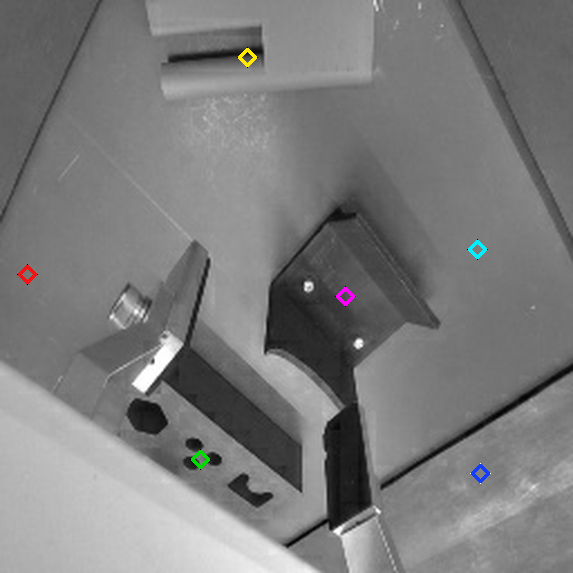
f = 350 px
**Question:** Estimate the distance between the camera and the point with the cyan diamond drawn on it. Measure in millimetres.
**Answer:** Approximately 326 mm.

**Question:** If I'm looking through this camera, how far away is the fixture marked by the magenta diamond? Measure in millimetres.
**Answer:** Approximately 342 mm.

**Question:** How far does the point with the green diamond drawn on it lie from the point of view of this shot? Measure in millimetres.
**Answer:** Close to 387 mm.

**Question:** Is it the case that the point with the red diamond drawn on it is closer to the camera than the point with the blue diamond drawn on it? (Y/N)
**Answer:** Y

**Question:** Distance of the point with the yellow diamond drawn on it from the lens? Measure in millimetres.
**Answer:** I'd say 245 mm.

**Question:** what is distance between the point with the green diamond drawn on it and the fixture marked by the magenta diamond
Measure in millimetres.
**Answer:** Close to 212 mm.

